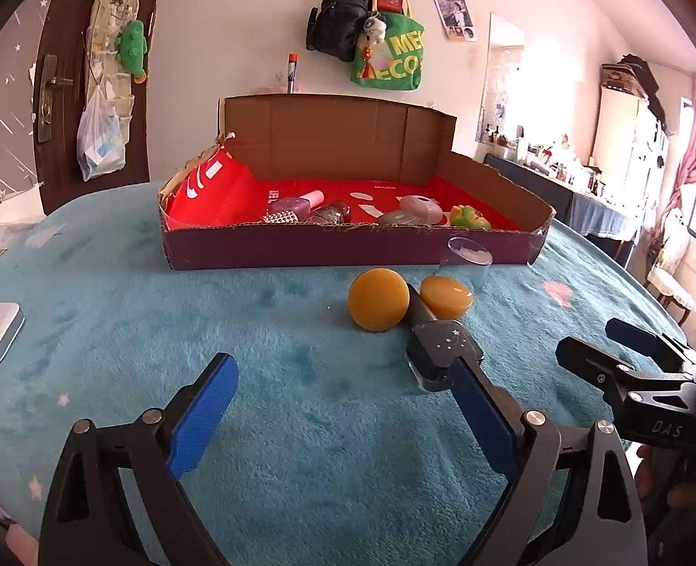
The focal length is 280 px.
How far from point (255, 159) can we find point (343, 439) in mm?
394

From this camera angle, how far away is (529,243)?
0.239 m

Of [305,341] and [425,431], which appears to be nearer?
[425,431]

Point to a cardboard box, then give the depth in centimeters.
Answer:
(345, 250), 20.8 centimeters

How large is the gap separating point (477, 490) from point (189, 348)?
158 mm

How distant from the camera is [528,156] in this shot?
1310 millimetres

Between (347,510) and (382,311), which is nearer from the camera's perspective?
(347,510)

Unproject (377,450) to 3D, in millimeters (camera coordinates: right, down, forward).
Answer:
(13, 70, 104)

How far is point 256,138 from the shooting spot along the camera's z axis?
1.187 ft

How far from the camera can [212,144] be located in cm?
109.4

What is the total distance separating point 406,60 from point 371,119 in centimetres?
90.4

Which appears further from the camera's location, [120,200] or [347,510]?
[120,200]

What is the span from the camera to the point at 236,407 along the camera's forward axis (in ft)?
0.367

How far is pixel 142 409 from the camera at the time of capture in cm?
9.7

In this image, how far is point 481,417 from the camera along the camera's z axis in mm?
79

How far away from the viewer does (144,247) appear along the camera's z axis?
0.216 metres

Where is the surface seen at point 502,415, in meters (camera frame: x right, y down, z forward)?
(0.046, 0.040, 0.069)

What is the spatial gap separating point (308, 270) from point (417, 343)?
107mm

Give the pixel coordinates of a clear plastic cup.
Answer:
(466, 257)
